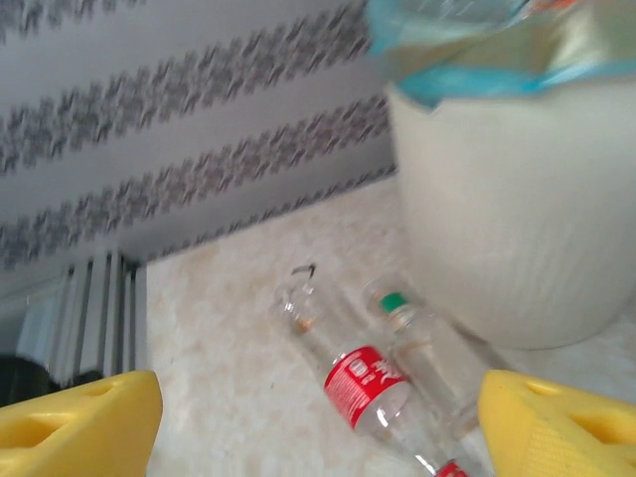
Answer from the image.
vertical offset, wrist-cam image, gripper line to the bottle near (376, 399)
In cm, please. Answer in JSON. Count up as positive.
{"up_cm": -17.5}

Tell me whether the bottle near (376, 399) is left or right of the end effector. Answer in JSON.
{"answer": "right"}

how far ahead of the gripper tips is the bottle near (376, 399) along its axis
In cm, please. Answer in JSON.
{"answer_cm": 15.6}

